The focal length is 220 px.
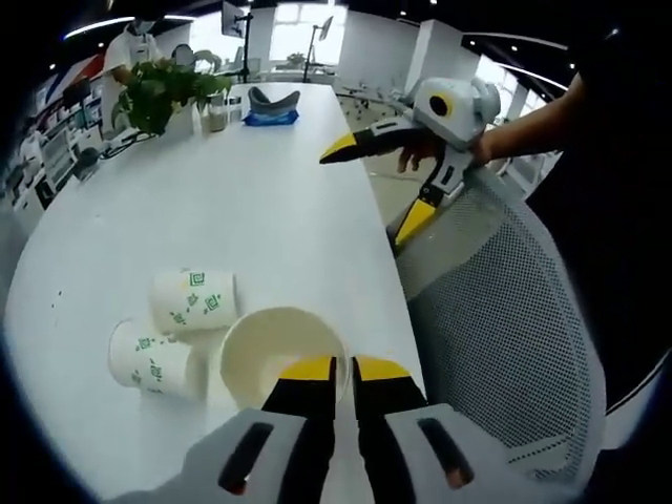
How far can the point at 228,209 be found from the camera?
0.326 meters

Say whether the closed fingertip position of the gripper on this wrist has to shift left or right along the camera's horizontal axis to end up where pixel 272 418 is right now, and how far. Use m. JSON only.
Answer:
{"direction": "left", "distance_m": 0.018}

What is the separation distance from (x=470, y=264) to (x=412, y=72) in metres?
5.414

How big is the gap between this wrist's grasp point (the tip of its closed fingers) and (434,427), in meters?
0.084

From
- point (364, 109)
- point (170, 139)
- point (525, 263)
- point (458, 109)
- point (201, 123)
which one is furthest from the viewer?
point (364, 109)

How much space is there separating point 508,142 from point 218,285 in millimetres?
418

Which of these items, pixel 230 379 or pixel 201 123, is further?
pixel 201 123

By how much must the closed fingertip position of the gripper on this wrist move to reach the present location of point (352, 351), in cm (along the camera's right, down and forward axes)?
(1.4, 5.5, 9.6)

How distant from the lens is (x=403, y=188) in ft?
6.937

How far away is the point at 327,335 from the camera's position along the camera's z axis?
0.124 m

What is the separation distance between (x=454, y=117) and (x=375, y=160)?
95.85 inches

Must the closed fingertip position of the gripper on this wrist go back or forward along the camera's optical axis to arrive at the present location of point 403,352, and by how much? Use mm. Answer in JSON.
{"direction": "forward", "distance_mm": 102}

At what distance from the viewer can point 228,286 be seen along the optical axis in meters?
0.188

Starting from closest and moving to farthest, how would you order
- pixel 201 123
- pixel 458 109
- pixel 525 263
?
pixel 458 109 < pixel 525 263 < pixel 201 123

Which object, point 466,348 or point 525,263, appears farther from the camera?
point 466,348

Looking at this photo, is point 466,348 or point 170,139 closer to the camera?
point 466,348

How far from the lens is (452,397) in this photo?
0.664 feet

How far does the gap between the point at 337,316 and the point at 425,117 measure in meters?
0.247

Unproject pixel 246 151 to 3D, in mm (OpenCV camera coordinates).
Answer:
(-228, -240, 463)

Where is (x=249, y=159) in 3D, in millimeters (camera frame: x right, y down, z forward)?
(-207, -209, 442)

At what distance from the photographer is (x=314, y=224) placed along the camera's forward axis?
1.097 ft

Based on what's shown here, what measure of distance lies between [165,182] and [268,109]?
383 millimetres

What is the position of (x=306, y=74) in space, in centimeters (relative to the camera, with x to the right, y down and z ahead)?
(-45.8, -232.7, 220.7)

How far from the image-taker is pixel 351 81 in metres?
3.881

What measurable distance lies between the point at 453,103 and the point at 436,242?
19.4cm

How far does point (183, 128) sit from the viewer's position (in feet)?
1.595

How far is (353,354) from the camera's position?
8.55 inches
